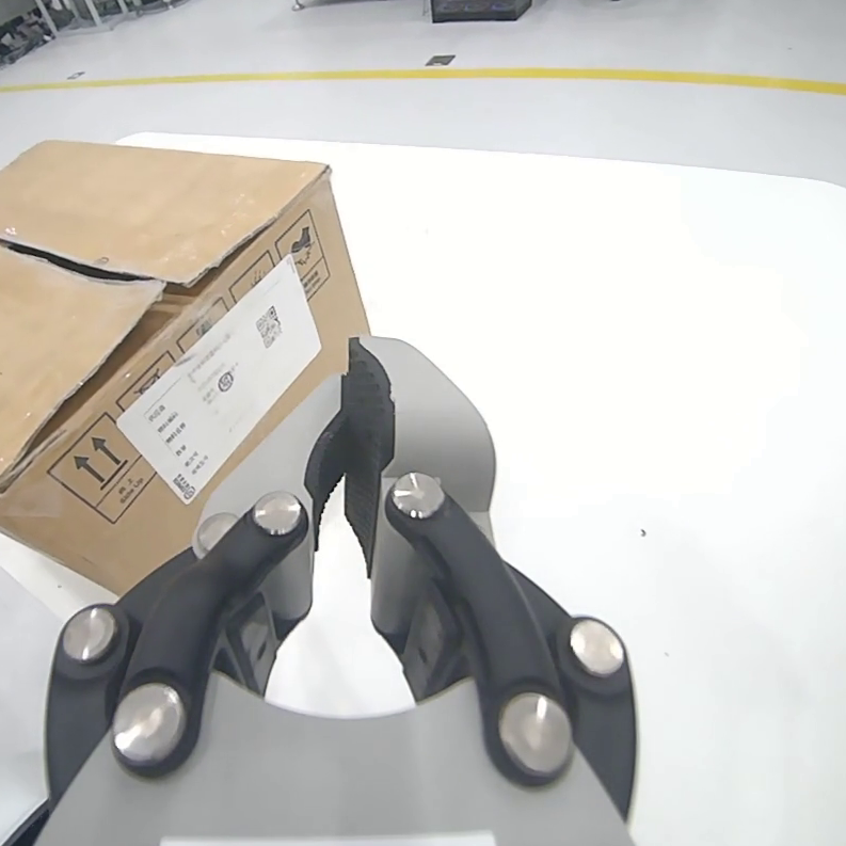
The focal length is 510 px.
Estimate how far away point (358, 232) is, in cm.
52.7
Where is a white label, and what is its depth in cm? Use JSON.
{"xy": [214, 396], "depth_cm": 27.2}
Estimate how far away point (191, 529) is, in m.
0.289
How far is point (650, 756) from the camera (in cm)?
22.2
